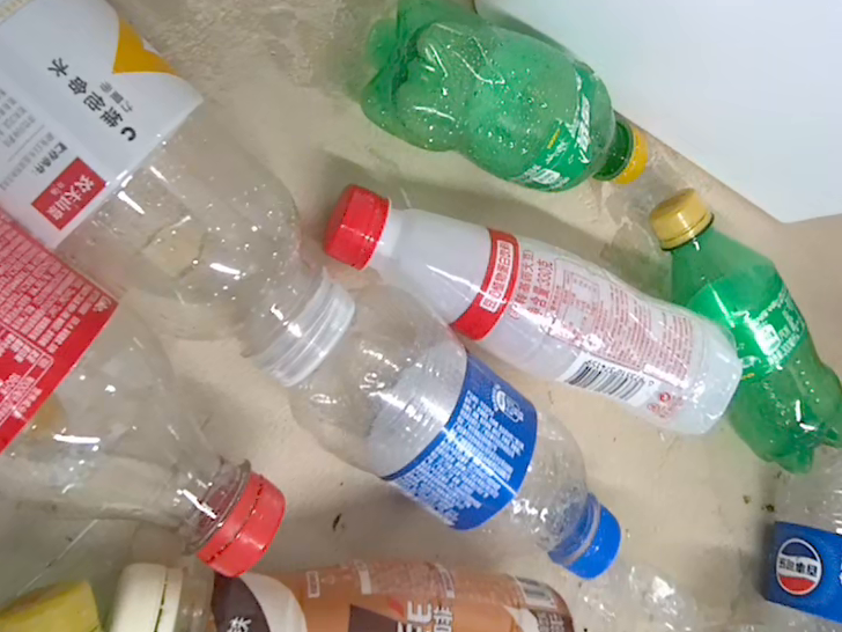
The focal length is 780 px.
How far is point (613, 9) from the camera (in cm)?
36.0
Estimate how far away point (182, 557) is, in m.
0.276
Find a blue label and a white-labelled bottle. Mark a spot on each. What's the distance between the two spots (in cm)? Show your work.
Blue label: pixel (465, 475), depth ≈ 28.9 cm
White-labelled bottle: pixel (518, 296), depth ≈ 32.6 cm
Difference across the image ≈ 6.2 cm
Depth difference = 32.6 - 28.9 = 3.7 cm
Total distance = √(difference across the image² + depth difference²) = √(6.2² + 3.7²) = 7.2 cm
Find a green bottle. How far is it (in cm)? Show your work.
Pixel: (789, 408)
Edges: (671, 198), (815, 454)
Size in the image = √((815 - 671)² + (454 - 198)²) = 294 px
Real size ≈ 15.6 cm
Distance from the camera = focal length · real size / size in the image = 780 · 15.6 / 294 = 41.4 cm
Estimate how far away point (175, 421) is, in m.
0.243
